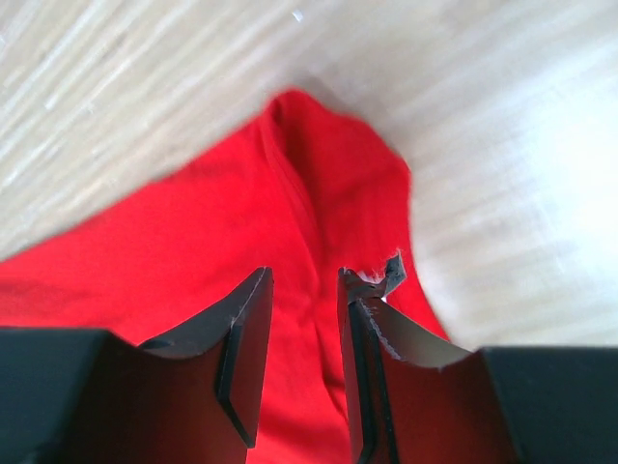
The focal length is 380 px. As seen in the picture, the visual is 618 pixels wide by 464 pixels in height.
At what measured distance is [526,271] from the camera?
18.8 cm

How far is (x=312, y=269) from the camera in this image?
221 mm

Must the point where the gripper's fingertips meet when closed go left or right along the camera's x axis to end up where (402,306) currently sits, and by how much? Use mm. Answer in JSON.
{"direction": "right", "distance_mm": 54}

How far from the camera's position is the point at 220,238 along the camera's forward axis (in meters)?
0.236

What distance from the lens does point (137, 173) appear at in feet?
0.813

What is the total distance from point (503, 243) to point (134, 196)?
0.223 metres

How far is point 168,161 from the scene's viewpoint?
9.33 inches

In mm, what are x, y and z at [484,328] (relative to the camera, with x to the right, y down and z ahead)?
(95, 53, 205)

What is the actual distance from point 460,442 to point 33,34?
31.6 centimetres

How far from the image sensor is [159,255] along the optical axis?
0.840 feet

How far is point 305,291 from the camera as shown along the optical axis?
230 millimetres

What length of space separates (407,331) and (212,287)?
0.613 ft

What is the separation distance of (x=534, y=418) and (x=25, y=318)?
1.357 ft

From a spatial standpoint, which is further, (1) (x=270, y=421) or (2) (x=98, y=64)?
(1) (x=270, y=421)

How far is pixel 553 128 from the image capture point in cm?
16.6

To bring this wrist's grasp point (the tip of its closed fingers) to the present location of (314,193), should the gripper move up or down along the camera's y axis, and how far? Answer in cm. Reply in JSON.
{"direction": "up", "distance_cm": 3.9}

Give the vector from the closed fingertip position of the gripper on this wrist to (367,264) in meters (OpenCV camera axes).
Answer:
(0.034, 0.000, 0.061)

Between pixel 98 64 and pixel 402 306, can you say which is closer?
pixel 402 306

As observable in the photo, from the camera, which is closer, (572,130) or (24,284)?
(572,130)

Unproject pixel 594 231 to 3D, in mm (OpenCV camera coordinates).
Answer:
(131, 0, 173)

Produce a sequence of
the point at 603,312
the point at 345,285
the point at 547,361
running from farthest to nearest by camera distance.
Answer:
the point at 603,312
the point at 345,285
the point at 547,361

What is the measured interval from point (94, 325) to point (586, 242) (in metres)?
0.341

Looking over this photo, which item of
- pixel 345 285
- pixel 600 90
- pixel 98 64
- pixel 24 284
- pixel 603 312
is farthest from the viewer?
pixel 24 284

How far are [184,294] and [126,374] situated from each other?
0.758ft

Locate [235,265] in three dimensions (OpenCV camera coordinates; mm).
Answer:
(-48, 21, 240)

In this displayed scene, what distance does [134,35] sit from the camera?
0.217 meters

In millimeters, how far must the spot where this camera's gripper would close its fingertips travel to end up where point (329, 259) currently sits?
70
